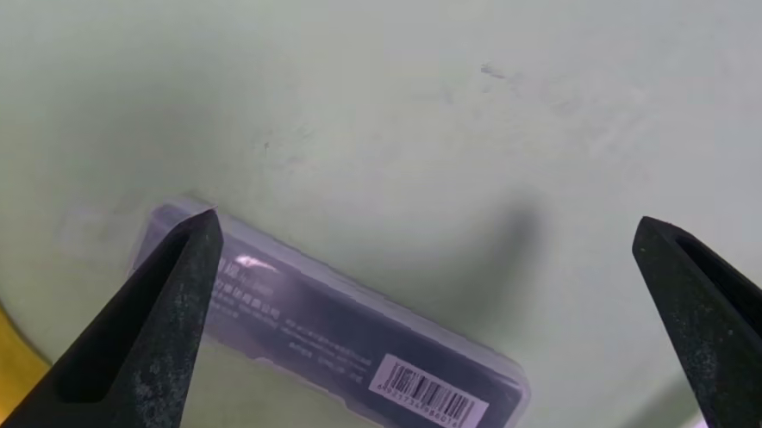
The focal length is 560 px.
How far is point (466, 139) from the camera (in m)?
0.164
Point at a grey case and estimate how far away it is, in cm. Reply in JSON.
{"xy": [340, 344], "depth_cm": 16.5}
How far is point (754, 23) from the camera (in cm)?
15.1
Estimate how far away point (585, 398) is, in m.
0.176
